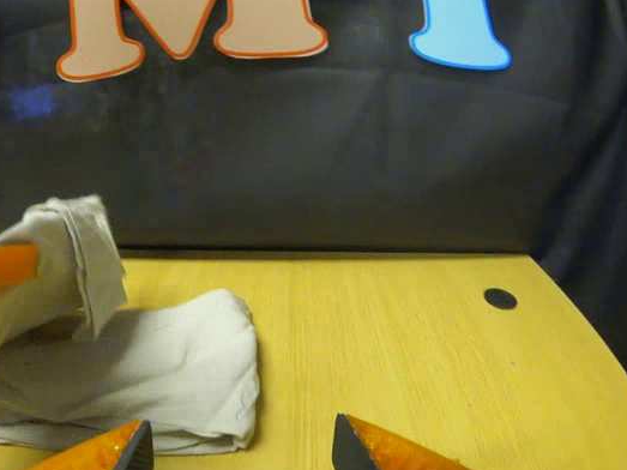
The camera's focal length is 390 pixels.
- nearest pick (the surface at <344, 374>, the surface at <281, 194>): The surface at <344, 374>
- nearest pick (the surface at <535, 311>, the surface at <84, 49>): The surface at <84, 49>
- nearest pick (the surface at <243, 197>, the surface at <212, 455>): The surface at <212, 455>
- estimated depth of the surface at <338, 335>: 457 millimetres
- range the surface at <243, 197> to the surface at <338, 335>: 243 millimetres
